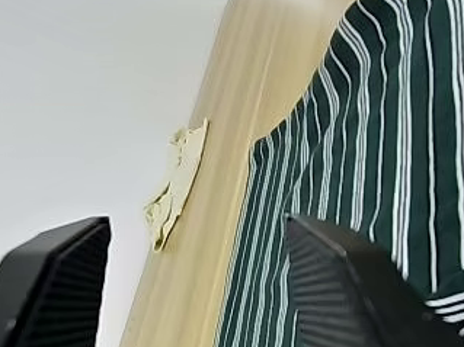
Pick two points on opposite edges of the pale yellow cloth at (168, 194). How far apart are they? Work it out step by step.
True size ≈ 19.9 cm
Edges: (152, 239), (193, 129)
Apparent size = √((193 - 152)² + (239 - 129)²) = 117 px
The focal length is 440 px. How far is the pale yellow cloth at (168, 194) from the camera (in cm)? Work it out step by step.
Distance = focal length × true size / apparent size = 440 × 19.9 / 117 = 74.8 cm
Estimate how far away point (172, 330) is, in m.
0.507
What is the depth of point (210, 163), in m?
0.620
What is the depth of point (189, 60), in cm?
89.1
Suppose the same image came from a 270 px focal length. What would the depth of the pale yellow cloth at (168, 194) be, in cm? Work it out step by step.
Distance = focal length × true size / apparent size = 270 × 19.9 / 117 = 45.9 cm
